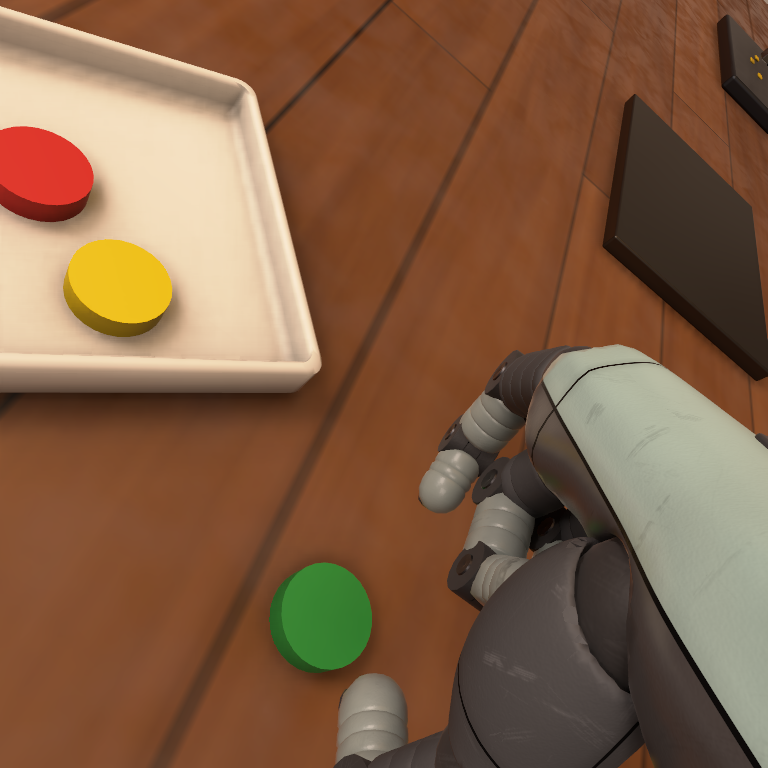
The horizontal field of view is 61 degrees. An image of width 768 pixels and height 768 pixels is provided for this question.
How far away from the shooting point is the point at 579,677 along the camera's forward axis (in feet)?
0.30

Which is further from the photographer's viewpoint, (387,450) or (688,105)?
(688,105)

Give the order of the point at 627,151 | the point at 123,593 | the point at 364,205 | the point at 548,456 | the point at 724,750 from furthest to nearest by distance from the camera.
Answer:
the point at 627,151 > the point at 364,205 > the point at 123,593 > the point at 548,456 > the point at 724,750

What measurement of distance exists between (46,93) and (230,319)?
12.0 centimetres

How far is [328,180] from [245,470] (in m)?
0.18

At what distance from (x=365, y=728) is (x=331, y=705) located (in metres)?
0.09

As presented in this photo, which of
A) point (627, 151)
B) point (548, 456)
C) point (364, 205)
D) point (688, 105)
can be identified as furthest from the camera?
point (688, 105)

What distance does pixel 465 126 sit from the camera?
18.11 inches

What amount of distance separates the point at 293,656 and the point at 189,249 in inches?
6.50

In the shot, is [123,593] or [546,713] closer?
[546,713]

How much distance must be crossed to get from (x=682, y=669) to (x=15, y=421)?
207 mm

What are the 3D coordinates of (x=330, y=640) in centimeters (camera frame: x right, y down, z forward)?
(-1.9, 8.9, 22.6)

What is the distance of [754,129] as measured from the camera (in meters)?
0.90

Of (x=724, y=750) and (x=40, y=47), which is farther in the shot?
(x=40, y=47)

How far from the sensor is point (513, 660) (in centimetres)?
9.7

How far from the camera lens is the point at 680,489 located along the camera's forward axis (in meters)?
0.09

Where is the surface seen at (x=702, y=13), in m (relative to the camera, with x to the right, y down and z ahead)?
(0.512, -0.596, 1.049)

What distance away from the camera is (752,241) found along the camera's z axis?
2.108 ft

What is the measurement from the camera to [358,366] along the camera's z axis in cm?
30.3

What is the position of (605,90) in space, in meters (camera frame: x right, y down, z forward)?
(0.220, -0.291, 0.647)

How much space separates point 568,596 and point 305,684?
0.16 meters

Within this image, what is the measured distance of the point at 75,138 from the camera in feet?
0.87

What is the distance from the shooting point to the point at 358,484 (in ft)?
0.90
